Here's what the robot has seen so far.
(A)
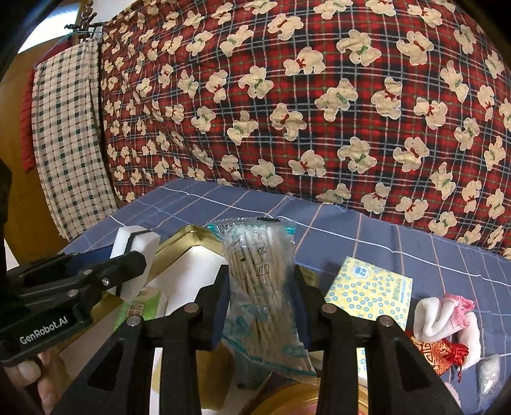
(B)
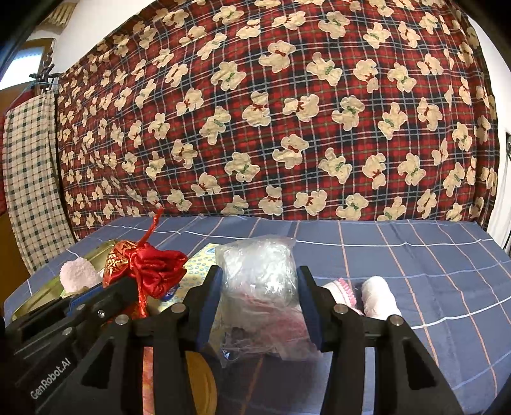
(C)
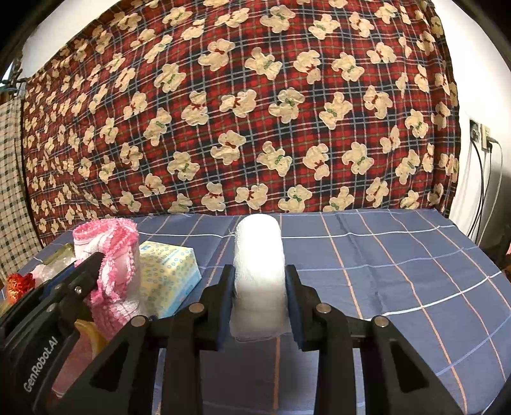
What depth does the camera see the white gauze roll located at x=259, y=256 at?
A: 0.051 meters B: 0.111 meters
B: 0.111 meters
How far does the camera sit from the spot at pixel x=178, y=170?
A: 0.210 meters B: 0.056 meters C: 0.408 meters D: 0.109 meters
C: 0.408 meters
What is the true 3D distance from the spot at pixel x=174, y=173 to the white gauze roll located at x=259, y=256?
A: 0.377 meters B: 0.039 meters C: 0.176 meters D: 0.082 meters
A: 0.377 meters
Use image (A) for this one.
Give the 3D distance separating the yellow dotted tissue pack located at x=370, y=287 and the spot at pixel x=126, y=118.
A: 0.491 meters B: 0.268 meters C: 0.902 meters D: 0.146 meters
C: 0.902 meters
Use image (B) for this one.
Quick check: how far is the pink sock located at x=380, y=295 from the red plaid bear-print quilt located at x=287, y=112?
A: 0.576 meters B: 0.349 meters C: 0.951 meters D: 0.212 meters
B: 0.349 meters
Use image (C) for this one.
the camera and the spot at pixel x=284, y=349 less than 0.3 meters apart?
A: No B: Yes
B: Yes
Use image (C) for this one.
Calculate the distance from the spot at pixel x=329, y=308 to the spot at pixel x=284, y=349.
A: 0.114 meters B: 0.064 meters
A: 0.114 meters
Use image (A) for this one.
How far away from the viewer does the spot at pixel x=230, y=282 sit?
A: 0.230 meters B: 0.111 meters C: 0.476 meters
B: 0.111 meters
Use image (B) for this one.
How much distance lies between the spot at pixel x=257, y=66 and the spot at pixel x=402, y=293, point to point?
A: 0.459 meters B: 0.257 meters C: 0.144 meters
A: 0.459 meters
